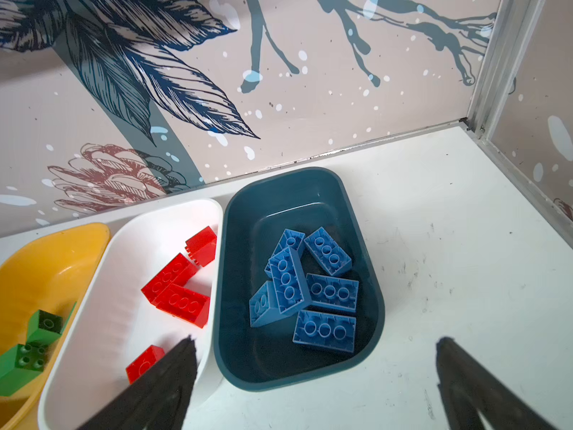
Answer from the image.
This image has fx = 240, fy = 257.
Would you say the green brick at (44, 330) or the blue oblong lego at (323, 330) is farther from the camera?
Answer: Farther: the green brick
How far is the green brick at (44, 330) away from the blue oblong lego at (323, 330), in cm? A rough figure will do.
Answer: About 36 centimeters apart.
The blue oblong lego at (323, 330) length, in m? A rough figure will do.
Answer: Around 0.06 meters long.
